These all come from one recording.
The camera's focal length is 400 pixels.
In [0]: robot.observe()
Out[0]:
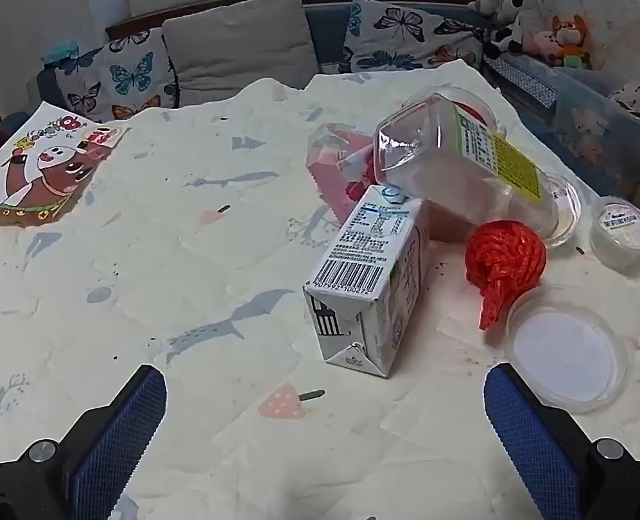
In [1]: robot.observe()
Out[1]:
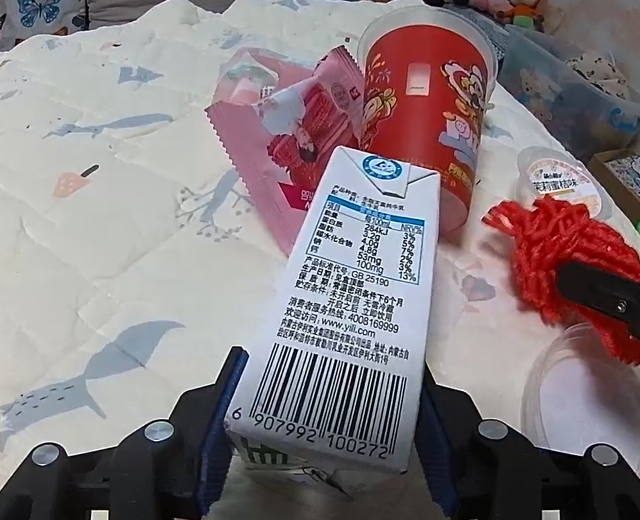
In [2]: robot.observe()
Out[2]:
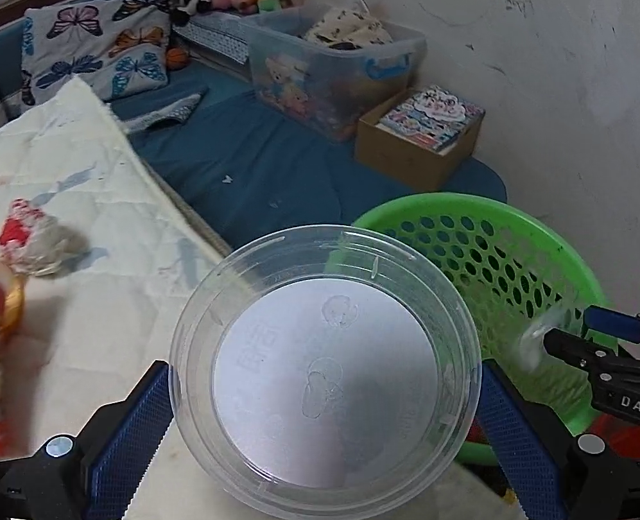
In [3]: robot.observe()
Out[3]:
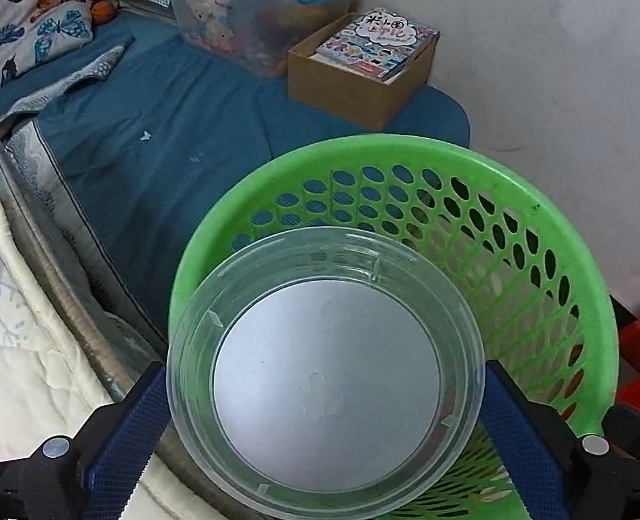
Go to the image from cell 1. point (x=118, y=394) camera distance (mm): 135
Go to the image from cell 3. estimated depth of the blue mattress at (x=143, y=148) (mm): 654
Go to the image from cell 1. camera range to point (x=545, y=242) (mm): 161
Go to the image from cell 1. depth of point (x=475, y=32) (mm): 193
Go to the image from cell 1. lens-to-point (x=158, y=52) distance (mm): 339
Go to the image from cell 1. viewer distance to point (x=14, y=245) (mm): 172
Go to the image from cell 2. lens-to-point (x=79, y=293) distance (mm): 245
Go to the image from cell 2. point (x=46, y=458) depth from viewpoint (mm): 63
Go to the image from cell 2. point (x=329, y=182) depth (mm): 822
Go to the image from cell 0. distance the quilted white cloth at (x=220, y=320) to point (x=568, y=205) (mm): 295
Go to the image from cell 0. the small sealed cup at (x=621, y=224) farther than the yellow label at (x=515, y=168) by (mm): 44
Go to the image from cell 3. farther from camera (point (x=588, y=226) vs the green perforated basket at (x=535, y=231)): point (x=588, y=226)
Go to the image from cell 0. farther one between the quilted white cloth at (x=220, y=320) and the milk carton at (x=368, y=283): quilted white cloth
